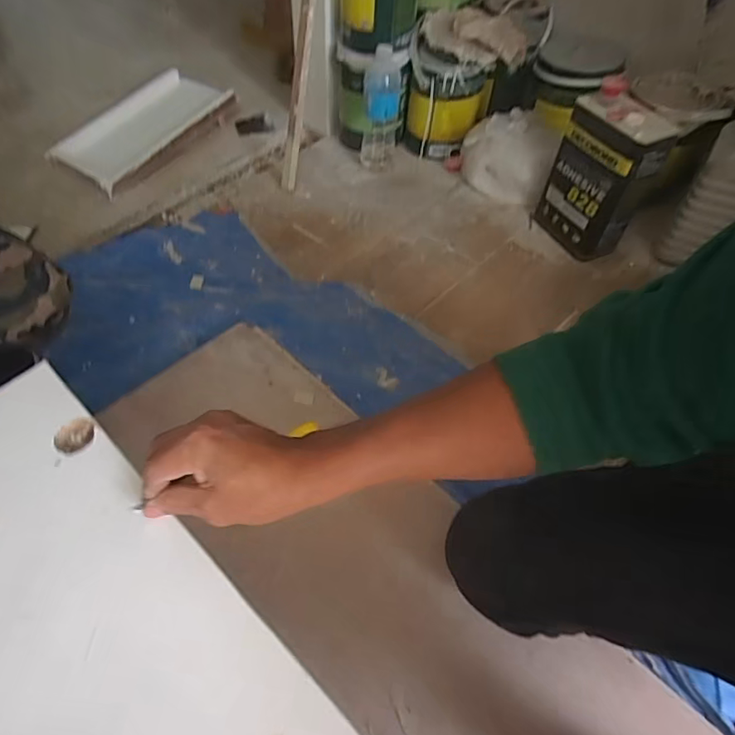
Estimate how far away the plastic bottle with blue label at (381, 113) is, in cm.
112.4
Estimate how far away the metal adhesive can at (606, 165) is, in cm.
94.4
